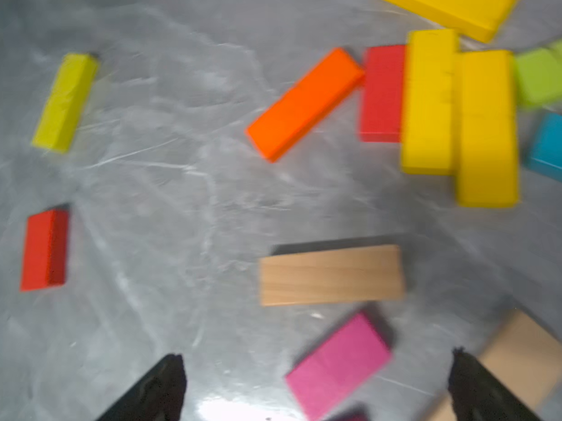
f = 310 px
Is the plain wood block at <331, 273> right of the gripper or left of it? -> right
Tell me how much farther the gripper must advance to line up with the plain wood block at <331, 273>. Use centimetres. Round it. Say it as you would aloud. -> nine centimetres
